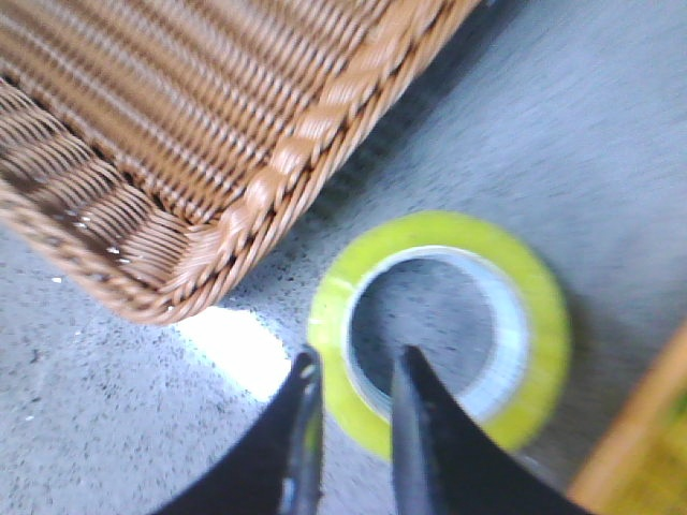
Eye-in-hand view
[request] Is point <240, 55> less than 20 centimetres out from the lens?
[reply] no
[request] From the camera, how far is point <440, 194>?
[reply] about 27.8 centimetres
[request] At what distance from the camera does point <349, 55> appear?
[reply] about 27.0 centimetres
[request] Let me know the depth of point <605, 381>.
[reply] about 26.6 centimetres
